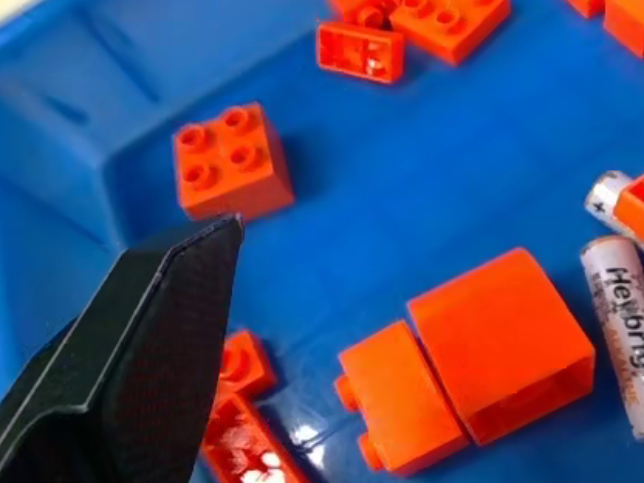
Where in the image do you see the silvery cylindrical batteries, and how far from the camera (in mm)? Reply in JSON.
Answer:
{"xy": [633, 338], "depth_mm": 142}

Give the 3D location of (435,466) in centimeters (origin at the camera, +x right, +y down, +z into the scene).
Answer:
(2.8, 5.4, 15.1)

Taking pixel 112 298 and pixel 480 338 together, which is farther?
pixel 480 338

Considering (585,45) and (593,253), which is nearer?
(593,253)

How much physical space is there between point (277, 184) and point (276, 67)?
6.2cm

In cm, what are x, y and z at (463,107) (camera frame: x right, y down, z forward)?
(4.7, -4.4, 19.7)

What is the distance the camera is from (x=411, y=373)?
0.149 meters

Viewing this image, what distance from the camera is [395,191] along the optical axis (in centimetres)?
19.1

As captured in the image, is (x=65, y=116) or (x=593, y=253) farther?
(x=65, y=116)

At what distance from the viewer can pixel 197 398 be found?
8.2 cm

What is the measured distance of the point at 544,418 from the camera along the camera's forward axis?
0.147 meters

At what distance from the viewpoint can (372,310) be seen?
17.5 centimetres

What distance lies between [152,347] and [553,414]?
4.37 inches

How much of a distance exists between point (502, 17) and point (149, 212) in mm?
142

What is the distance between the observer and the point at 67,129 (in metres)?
0.222

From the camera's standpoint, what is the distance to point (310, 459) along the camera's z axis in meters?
0.162

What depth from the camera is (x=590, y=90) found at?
7.22 inches

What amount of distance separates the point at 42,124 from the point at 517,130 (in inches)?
6.34
